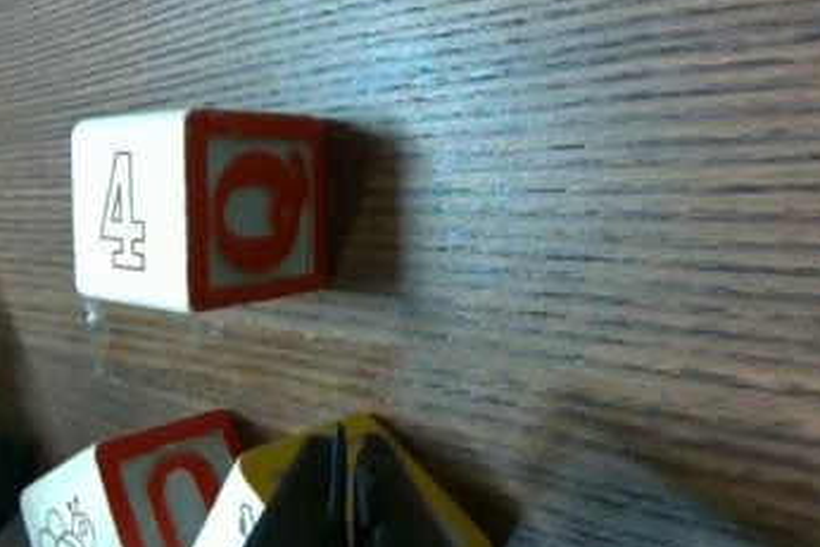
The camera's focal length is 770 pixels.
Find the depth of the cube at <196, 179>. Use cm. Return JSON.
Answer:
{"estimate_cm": 11.0}
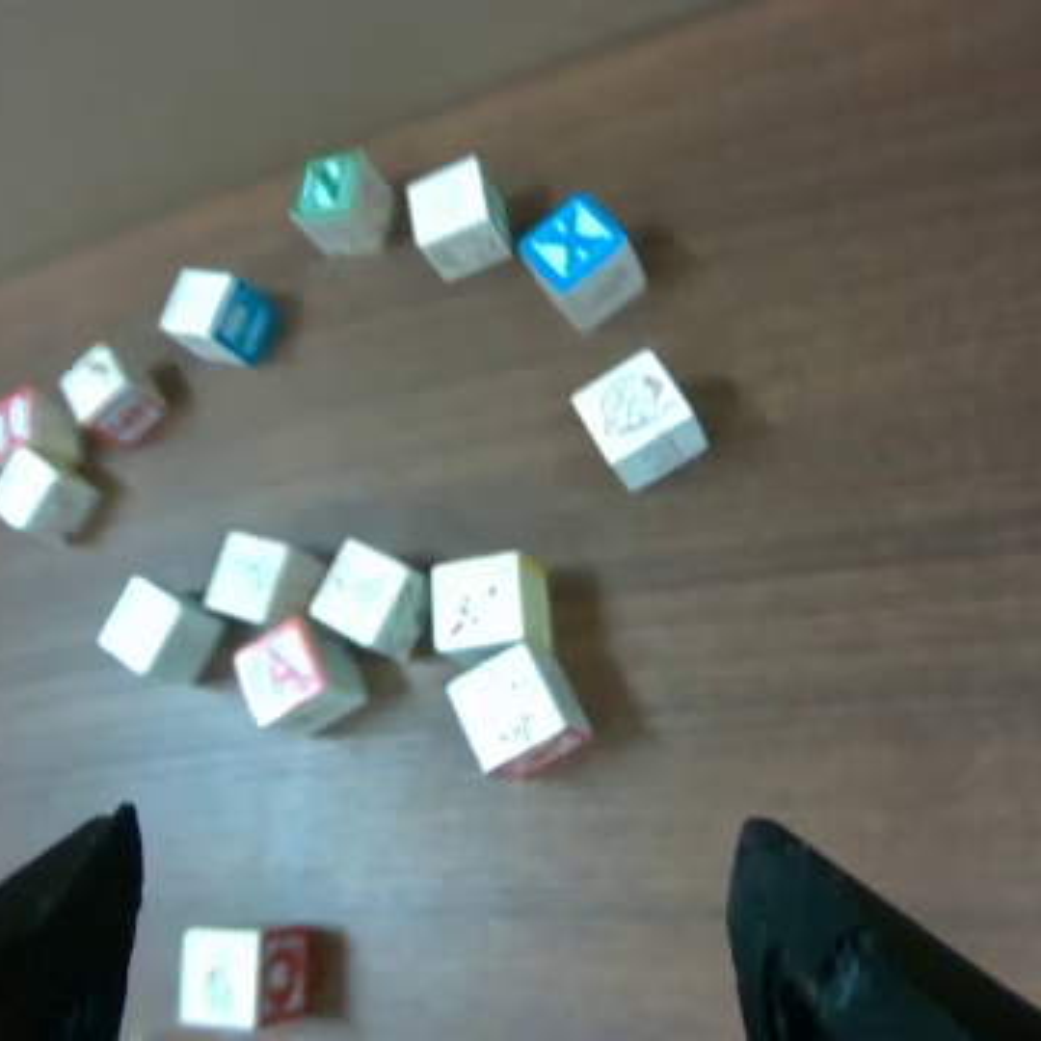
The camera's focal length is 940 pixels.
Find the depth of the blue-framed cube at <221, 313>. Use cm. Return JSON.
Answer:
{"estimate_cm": 40.0}
